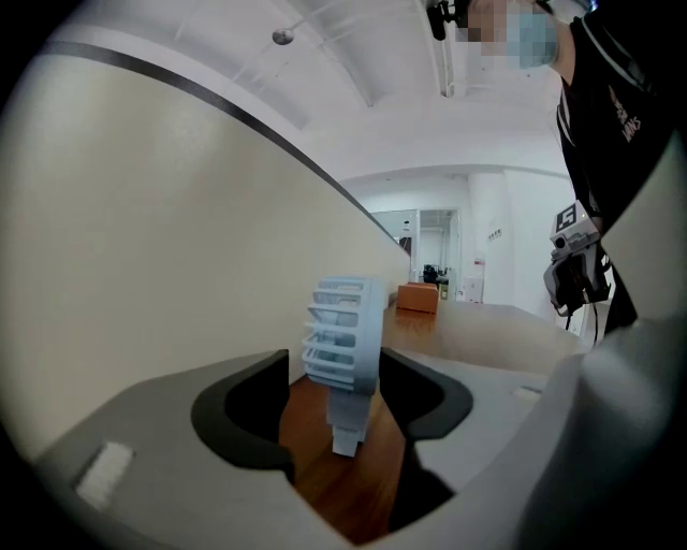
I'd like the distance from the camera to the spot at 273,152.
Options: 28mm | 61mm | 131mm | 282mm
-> 131mm
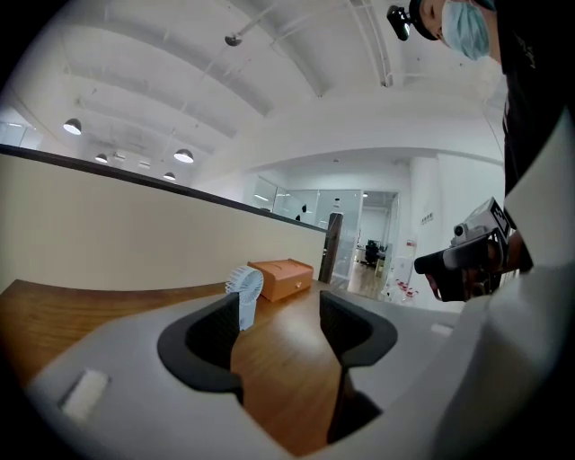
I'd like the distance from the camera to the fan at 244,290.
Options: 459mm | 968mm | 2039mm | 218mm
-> 218mm
